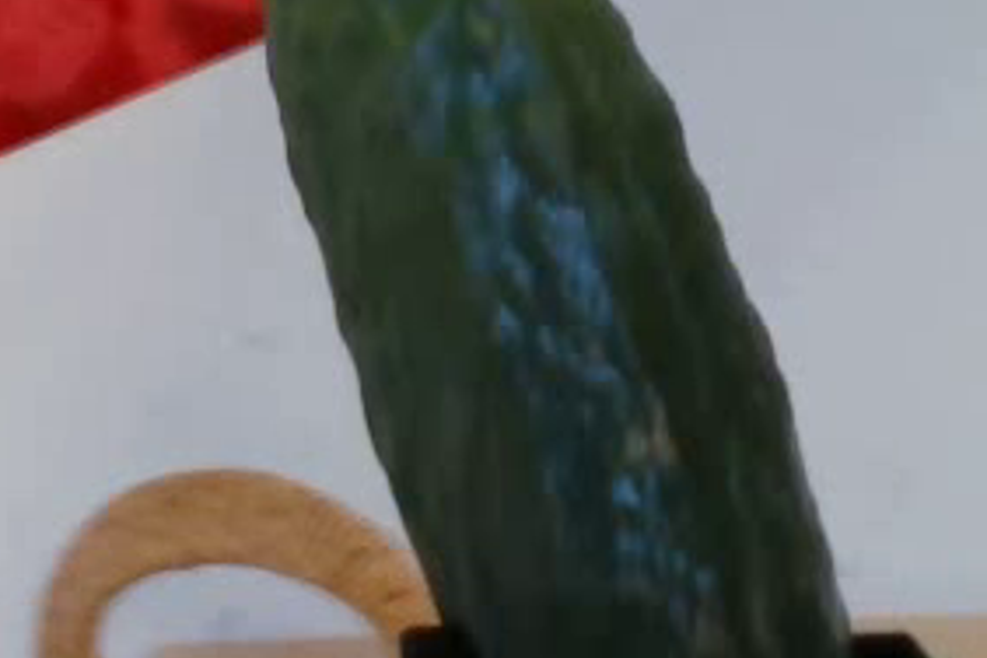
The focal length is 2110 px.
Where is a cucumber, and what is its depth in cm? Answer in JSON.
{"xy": [575, 407], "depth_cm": 16.1}
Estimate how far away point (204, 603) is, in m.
0.619
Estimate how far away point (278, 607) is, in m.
0.607
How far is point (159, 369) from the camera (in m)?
0.688
